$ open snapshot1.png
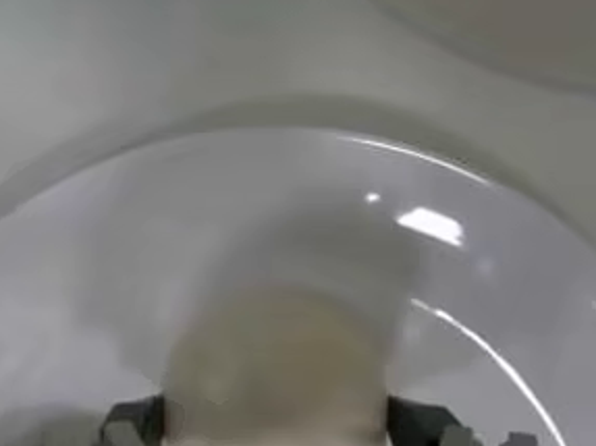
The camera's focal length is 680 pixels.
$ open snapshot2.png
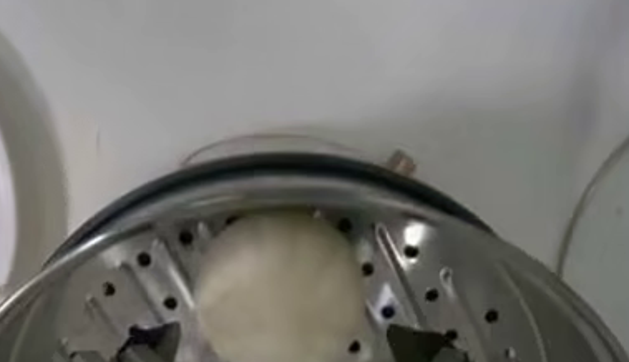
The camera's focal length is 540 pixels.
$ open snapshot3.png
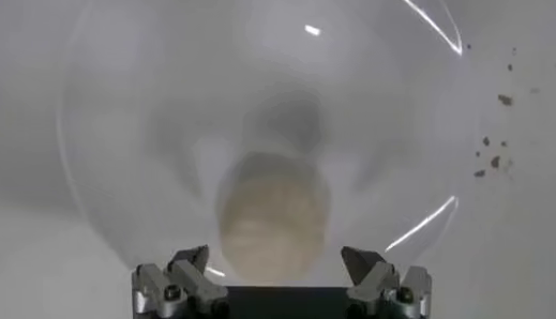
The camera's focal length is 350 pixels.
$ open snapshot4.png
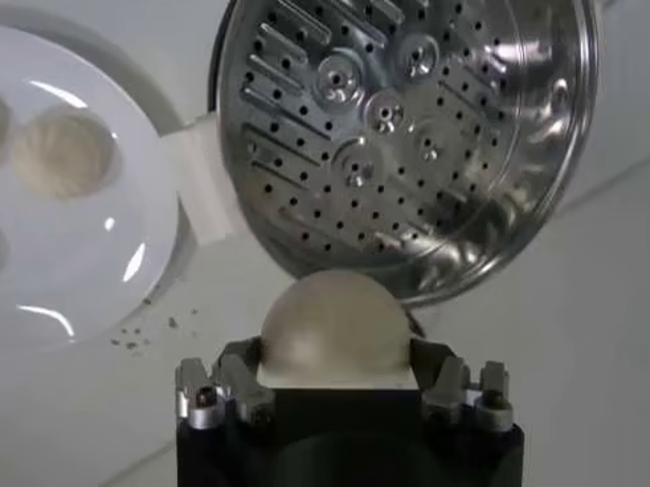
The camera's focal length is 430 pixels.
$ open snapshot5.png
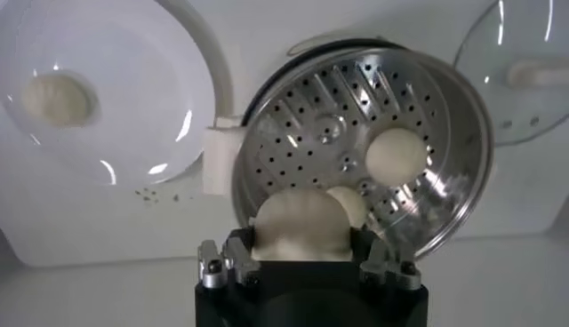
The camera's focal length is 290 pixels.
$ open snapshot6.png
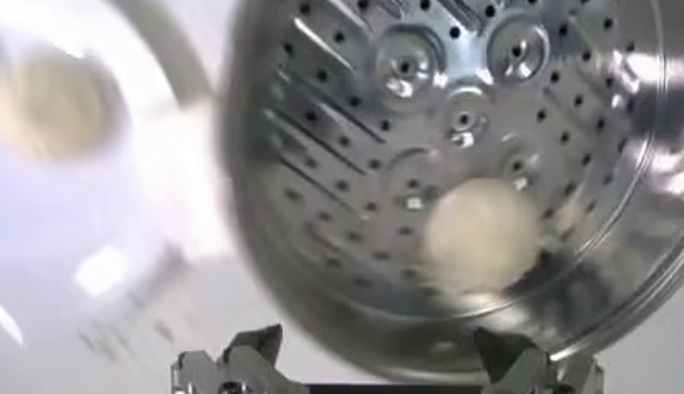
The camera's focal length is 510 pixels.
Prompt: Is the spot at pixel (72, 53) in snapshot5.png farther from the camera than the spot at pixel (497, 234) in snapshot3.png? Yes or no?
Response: yes

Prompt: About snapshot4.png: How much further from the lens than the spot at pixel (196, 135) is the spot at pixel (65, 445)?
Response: about 25.0 centimetres

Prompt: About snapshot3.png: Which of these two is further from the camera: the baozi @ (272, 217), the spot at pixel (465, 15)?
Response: the spot at pixel (465, 15)

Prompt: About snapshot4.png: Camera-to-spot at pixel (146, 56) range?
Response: about 42.9 centimetres

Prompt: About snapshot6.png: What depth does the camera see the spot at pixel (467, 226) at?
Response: about 31.1 centimetres

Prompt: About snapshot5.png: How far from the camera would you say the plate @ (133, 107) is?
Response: about 47.4 centimetres

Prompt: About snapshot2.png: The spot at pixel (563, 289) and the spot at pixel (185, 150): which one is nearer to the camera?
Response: the spot at pixel (563, 289)

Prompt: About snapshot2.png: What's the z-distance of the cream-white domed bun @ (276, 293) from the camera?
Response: about 21.8 centimetres

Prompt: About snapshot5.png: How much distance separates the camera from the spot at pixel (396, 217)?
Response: about 44.2 centimetres

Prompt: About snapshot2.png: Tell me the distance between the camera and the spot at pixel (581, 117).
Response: about 41.9 centimetres

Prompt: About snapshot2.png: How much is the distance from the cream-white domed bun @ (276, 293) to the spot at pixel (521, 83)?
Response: about 27.6 centimetres

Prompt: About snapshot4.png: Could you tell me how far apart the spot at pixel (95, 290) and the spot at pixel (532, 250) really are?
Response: about 61.6 centimetres

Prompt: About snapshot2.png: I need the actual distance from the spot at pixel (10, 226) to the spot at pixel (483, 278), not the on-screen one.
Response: about 30.4 centimetres

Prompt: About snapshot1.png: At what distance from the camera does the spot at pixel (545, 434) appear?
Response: about 25.2 centimetres

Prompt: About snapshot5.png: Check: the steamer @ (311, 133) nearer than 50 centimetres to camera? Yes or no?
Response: yes

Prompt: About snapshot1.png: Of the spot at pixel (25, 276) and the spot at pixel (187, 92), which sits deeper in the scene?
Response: the spot at pixel (187, 92)

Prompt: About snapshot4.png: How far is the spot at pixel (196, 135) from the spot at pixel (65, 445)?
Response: about 47.9 centimetres

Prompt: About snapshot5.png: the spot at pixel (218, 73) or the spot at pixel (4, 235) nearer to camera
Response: the spot at pixel (218, 73)

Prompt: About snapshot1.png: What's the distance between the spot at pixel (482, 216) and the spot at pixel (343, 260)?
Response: about 5.2 centimetres

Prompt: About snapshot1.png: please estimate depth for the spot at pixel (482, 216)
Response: about 24.9 centimetres

